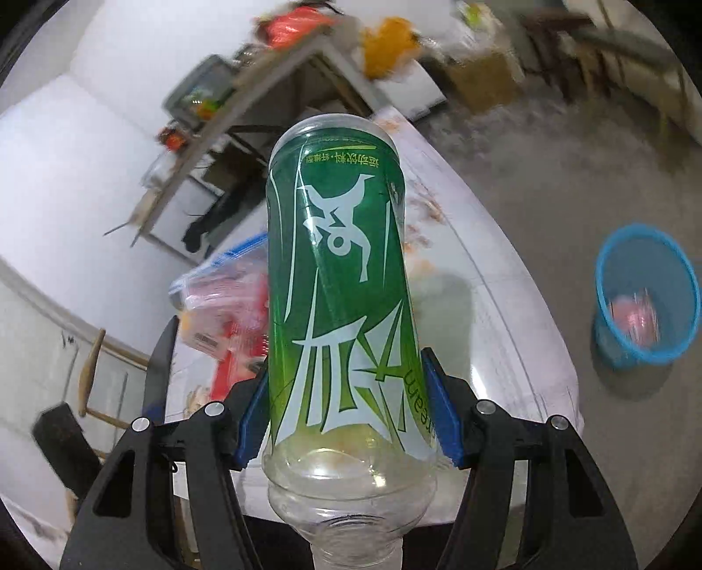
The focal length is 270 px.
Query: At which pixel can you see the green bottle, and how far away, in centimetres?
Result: (338, 285), 9 cm
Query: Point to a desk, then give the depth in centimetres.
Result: (505, 351), 15 cm
